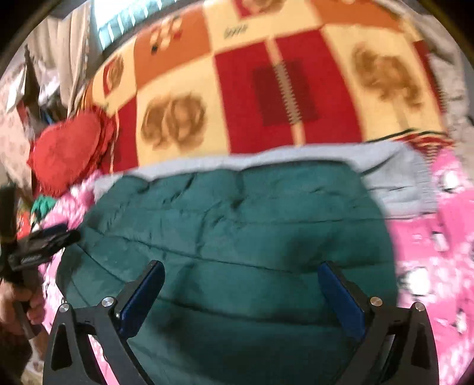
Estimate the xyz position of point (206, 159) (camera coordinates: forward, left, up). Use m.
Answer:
(0.352, 0.065, 0.100)

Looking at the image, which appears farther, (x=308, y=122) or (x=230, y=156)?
(x=230, y=156)

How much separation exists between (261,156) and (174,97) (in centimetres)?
27.2

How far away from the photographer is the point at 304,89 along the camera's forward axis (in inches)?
10.80

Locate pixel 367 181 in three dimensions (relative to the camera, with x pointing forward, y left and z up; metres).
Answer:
(0.230, -0.198, 0.044)

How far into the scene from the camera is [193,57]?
1.029 ft

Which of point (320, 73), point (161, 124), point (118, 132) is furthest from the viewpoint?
point (118, 132)

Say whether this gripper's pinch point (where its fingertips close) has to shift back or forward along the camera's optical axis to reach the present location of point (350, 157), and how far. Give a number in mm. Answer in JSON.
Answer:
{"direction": "forward", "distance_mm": 109}

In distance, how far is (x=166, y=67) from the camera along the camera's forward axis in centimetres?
34.0

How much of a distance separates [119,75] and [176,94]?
1.010 feet

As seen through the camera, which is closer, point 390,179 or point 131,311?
point 131,311

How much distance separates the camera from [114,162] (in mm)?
474

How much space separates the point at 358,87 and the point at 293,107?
144 millimetres

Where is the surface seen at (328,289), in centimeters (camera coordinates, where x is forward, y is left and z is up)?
(9.1, -5.3, -4.7)

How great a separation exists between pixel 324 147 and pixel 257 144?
0.408 feet

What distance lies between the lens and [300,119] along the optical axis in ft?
0.96

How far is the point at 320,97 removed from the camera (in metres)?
0.27

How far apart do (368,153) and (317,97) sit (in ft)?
0.46

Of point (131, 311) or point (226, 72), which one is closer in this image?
point (131, 311)

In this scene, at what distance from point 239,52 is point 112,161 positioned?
489mm

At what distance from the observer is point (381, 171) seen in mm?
227

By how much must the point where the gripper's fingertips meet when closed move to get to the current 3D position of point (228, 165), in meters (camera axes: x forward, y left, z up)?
(0.180, 0.018, 0.113)

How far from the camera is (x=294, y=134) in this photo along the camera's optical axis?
30.5 cm

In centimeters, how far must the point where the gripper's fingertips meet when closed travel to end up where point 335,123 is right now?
29.7

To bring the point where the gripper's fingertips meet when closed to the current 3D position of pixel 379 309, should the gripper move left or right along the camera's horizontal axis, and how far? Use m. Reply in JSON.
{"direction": "right", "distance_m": 0.060}

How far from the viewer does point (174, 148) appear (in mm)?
393

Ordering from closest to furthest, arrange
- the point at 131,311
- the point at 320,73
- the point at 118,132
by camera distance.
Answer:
the point at 131,311
the point at 320,73
the point at 118,132
